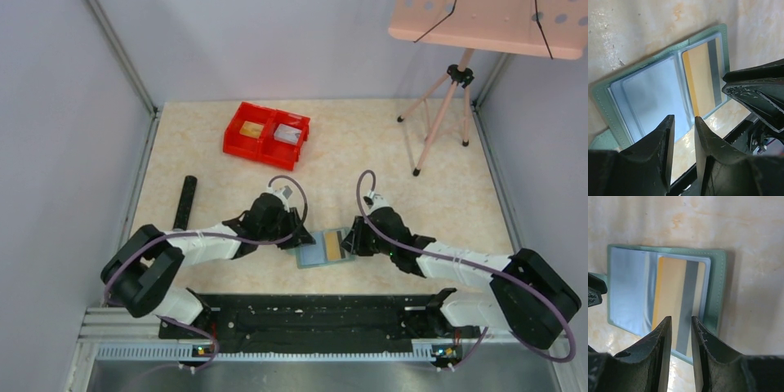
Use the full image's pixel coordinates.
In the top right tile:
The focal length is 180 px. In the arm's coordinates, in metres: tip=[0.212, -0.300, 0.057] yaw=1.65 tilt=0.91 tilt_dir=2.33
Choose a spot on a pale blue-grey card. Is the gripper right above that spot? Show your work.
Pale blue-grey card: pixel (654, 96)
Going straight down, the gripper lands at: (659, 109)
Error right in the image ≈ -0.005 m
Error up in the image ≈ 0.015 m
Image right, in the arm's axes = (cos(yaw), sin(yaw)) = (cos(1.65), sin(1.65)) = (-0.079, 0.997)
Image up, in the arm's axes = (-sin(yaw), cos(yaw)) = (-0.997, -0.079)
Move = error right × image right + error up × image up = -0.005 × (-0.079, 0.997) + 0.015 × (-0.997, -0.079) = (-0.015, -0.006) m
Goal = tip + move = (0.212, -0.300) + (-0.015, -0.006) = (0.197, -0.306) m
Distance to move = √((-0.015)² + (-0.006)²) = 0.016 m
Lined up (within 0.02 m)? 0.016 < 0.02, so yes
